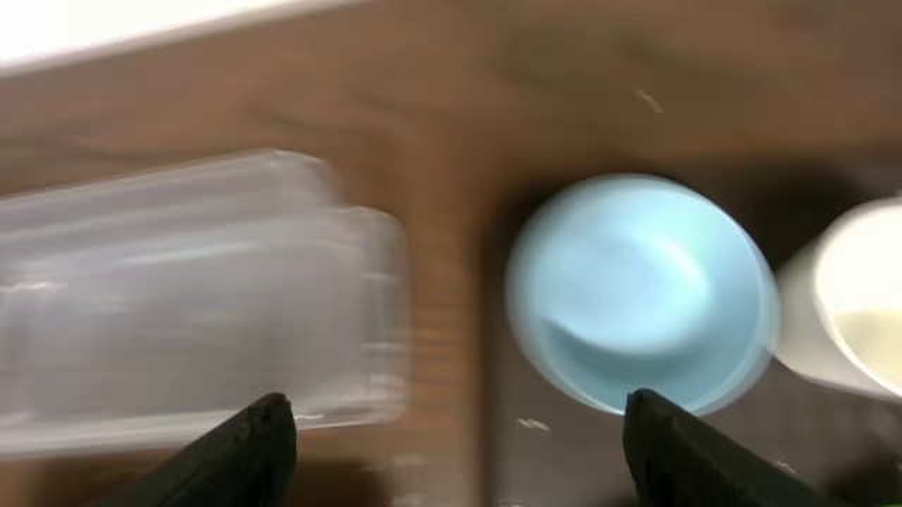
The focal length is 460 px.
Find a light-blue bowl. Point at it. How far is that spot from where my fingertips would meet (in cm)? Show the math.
Where the fingertips would meet: pixel (449, 416), depth ≈ 9.5 cm
Light-blue bowl: pixel (643, 293), depth ≈ 28.1 cm
Forward = object depth − fingertip depth = 28.1 − 9.5 = 18.6 cm
Right of the fingertips ≈ 11.8 cm
Down from the fingertips ≈ -0.9 cm
Straight-line distance = √(forward² + right² + down²) = √(18.6² + 11.8² + (-0.9)²) = 22.0 cm
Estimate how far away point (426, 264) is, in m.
0.324
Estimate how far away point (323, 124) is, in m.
0.378
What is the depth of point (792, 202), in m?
0.285
